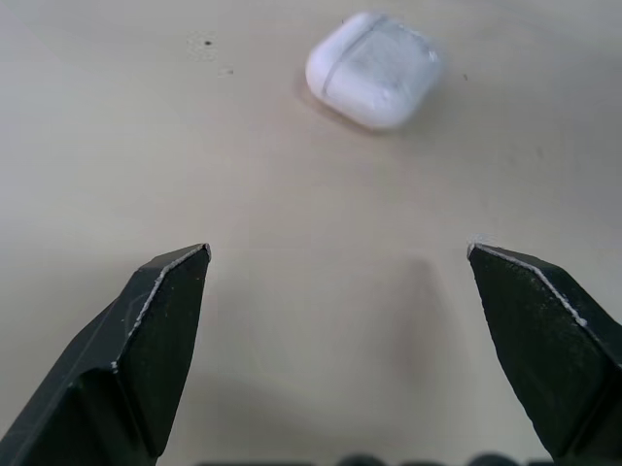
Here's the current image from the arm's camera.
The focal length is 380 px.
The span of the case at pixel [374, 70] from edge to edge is 45 millimetres.
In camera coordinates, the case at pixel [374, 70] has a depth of 140 millimetres.
